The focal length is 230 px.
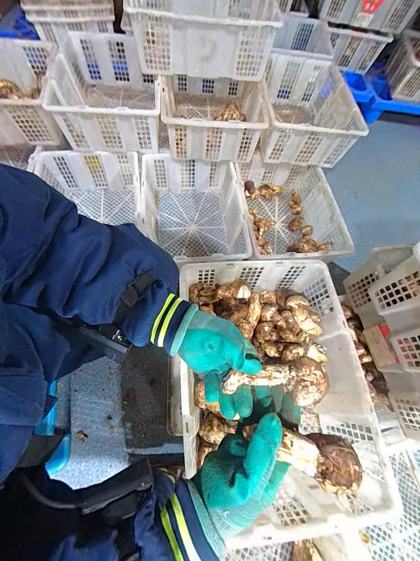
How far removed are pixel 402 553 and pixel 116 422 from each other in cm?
81.3

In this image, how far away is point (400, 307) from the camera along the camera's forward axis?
448 mm

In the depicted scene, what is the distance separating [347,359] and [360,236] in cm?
72.0

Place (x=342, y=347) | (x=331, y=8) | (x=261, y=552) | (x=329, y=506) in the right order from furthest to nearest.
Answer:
(x=331, y=8) > (x=261, y=552) > (x=342, y=347) > (x=329, y=506)

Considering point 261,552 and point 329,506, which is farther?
point 261,552

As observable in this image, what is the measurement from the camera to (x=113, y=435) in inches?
25.58

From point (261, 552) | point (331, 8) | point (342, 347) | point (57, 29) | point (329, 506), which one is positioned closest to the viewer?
point (329, 506)

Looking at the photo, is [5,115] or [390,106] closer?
[5,115]

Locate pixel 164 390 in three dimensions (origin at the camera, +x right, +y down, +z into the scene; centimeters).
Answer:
(-13.7, 33.4, 70.3)

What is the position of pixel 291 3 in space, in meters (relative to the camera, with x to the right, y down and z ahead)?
(0.371, -1.262, 1.053)

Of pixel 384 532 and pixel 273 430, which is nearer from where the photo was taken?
pixel 273 430

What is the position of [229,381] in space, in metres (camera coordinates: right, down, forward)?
(0.024, 0.122, 0.280)

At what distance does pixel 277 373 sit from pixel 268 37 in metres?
0.95

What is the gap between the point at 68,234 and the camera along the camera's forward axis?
27.1 cm

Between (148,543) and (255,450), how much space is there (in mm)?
118

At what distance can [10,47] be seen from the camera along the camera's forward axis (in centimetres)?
78.5

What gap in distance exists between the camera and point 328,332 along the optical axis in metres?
0.53

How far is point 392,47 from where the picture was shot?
3.940 feet

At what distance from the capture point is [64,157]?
83.0cm

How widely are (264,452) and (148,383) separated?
557mm

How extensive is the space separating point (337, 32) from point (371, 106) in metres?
0.36

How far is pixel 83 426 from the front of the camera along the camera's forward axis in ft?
2.14

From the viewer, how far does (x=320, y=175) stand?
90.3 centimetres
